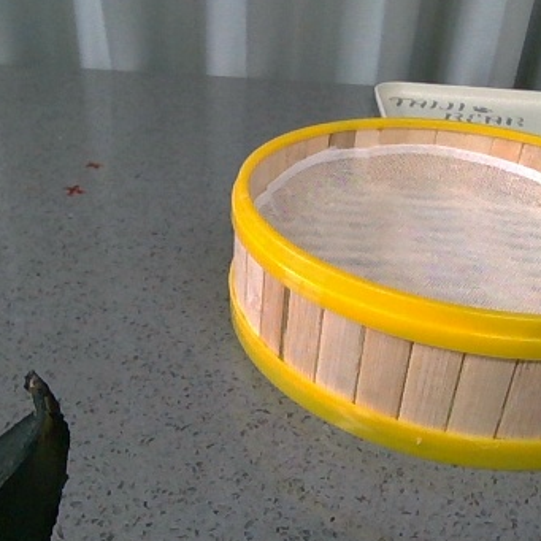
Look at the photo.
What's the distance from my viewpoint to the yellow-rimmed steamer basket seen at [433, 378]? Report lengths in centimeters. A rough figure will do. The yellow-rimmed steamer basket sits about 22 cm away.
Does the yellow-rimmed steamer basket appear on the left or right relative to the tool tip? The answer is right.
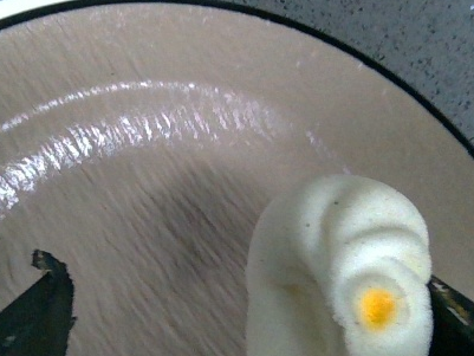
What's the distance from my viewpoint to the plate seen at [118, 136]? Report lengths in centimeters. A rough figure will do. The plate seen at [118, 136] sits about 16 cm away.
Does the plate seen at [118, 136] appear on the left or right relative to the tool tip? The answer is left.
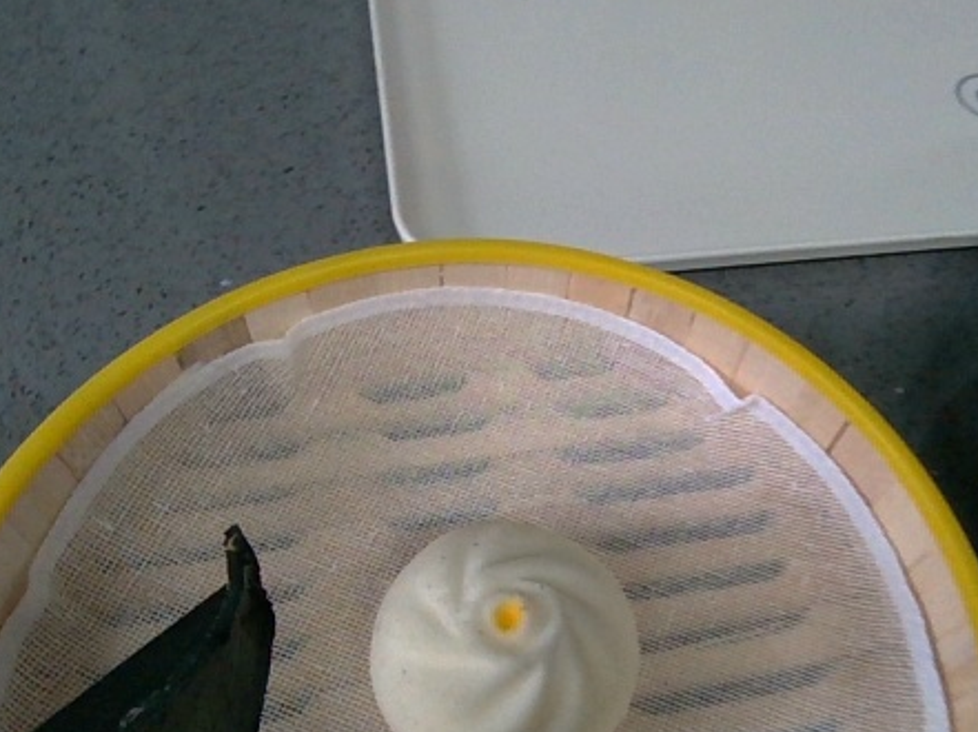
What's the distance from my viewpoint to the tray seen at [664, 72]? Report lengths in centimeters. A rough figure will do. The tray seen at [664, 72] sits about 39 cm away.
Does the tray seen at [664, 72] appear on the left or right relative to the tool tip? The answer is right.
